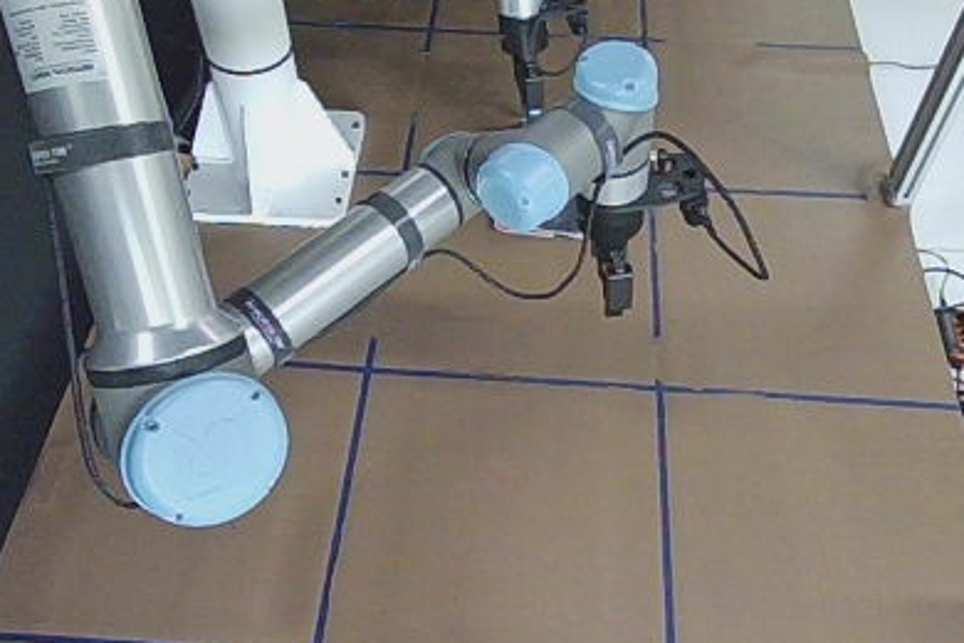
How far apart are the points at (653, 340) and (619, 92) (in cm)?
53.1
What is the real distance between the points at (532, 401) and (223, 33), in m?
0.64
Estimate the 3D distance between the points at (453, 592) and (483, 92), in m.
0.94
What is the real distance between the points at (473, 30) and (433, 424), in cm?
88.7
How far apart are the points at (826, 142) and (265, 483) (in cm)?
123.3
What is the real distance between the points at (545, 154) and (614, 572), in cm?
51.6
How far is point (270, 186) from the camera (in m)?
1.41
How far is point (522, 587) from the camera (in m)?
1.07
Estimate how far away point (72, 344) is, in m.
0.64
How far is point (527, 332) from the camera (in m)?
1.30
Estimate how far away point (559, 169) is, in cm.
79.8
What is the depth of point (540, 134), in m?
0.81
